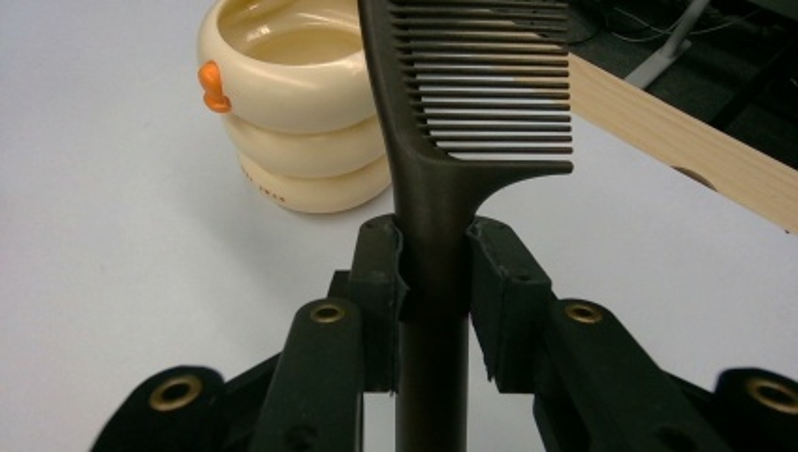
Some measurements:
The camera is 0.205 metres above the table.
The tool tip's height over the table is 0.107 metres.
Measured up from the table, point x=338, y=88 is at 0.091 metres.
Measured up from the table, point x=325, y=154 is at 0.057 metres.
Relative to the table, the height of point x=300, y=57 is 0.050 metres.
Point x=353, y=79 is 0.093 metres above the table.
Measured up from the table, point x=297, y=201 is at 0.021 metres.
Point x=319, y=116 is 0.080 metres above the table.
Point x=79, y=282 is 0.000 metres above the table.
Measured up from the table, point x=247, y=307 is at 0.000 metres.
